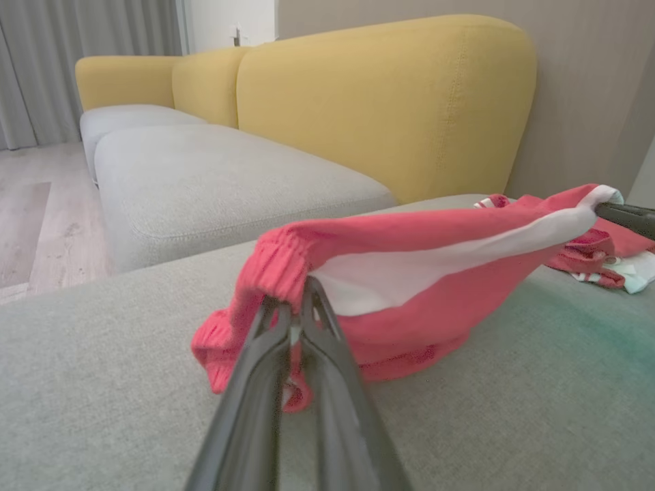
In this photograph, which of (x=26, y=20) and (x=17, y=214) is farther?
(x=26, y=20)

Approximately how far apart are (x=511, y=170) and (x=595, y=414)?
31.28 inches

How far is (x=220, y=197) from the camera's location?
22.95 inches

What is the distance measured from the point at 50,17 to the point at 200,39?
1.19 meters

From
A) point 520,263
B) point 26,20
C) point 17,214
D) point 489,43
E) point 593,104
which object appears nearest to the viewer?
point 520,263

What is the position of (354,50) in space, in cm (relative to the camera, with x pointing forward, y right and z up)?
(86.6, 6.6, 49.2)

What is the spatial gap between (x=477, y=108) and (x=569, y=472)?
68.3cm

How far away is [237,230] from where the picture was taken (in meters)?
0.55

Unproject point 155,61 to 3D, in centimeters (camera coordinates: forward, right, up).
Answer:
(221.8, -117.9, 127.2)

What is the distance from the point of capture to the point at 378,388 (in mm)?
202

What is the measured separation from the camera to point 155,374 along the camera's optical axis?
0.20 meters

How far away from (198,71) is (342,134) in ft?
4.27

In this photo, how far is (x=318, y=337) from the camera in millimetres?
83

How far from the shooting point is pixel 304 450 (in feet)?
0.53

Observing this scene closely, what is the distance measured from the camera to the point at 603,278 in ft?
1.10

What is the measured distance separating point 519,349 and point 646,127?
877mm

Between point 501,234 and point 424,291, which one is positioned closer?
point 424,291

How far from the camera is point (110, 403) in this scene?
17.5cm

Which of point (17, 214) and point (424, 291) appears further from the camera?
point (17, 214)

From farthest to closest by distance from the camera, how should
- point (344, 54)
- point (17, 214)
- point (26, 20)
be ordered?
point (26, 20), point (17, 214), point (344, 54)

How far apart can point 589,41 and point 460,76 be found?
30.1 centimetres

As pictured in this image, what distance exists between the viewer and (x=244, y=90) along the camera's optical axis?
55.32 inches

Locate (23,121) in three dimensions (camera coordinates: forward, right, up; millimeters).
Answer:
(2443, -2457, 1017)
